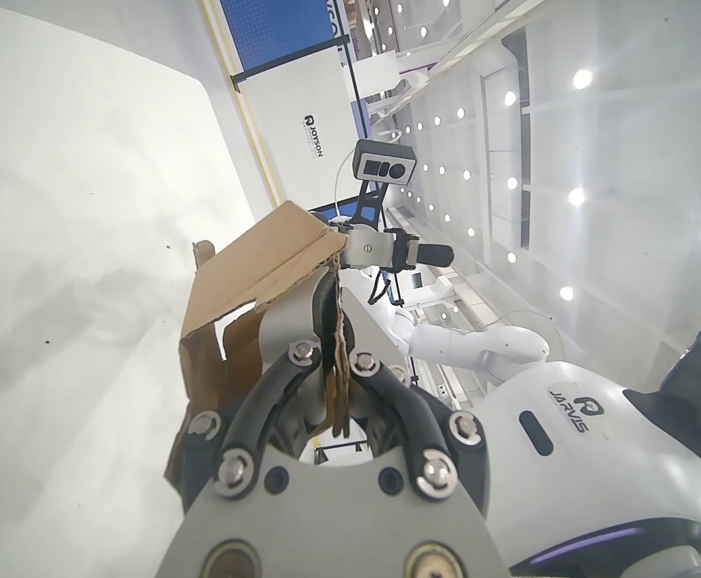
### What is the range offset of the spot at pixel (434, 118) behind the spot at pixel (335, 126) (m)? A rough figure will do.
Roughly 4.1 meters.

### For the spot at pixel (458, 80) and the spot at pixel (117, 39), which is farther from the camera?
The spot at pixel (458, 80).

### Give me the direct distance from the spot at pixel (458, 80) to the spot at pixel (434, 118). (in m) A rough figure will do.
Roughly 1.2 meters.

### Which is further into the scene, the spot at pixel (326, 4) or the spot at pixel (494, 297)?
The spot at pixel (494, 297).

